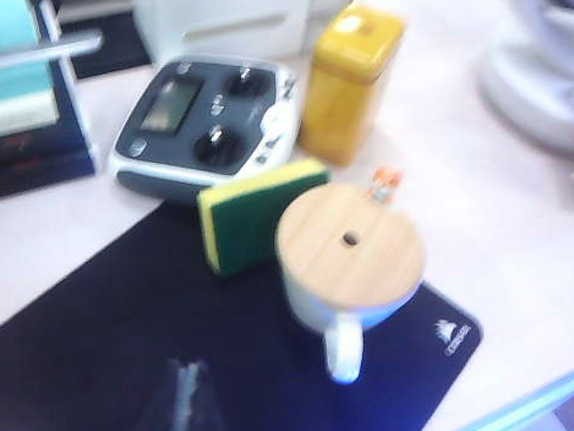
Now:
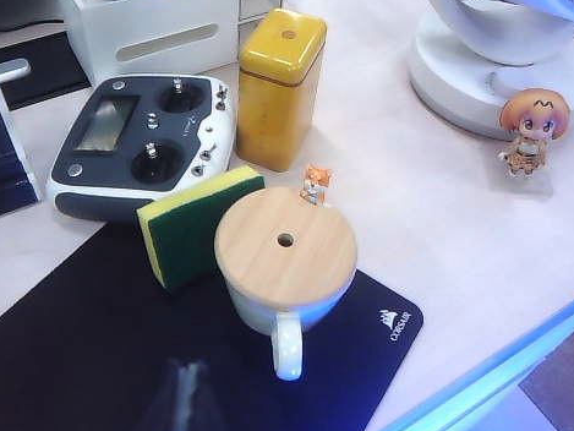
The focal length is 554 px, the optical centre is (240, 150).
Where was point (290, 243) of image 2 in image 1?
[356, 242]
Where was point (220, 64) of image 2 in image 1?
[287, 54]
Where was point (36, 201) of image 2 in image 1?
[96, 173]
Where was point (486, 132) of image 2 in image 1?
[562, 149]
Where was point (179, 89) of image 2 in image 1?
[245, 76]
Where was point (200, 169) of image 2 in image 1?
[262, 158]
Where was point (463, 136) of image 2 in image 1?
[535, 150]
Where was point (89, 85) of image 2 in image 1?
[153, 63]
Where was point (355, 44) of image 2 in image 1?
[424, 46]
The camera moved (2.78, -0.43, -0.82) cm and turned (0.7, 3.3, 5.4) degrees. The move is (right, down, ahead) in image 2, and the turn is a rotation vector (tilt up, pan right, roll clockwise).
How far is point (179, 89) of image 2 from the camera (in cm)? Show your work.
In image 1: (245, 76)
Lens distortion: small
With the camera's turn undone = (245, 76) rotated by (-0.7, -3.3, -5.4) degrees = (206, 84)
Disparity in x = 206 − 179 = 27 px
Pixels from centre = 206 − 240 = -34 px
Depth = (focal length × move right − pixels from centre × move ahead) / disparity = (554 × 2.78 − (-34) × (-0.82)) / 27 = (1540.12 − 27.88) / 27 = 1512.24 / 27 = 56.0 cm
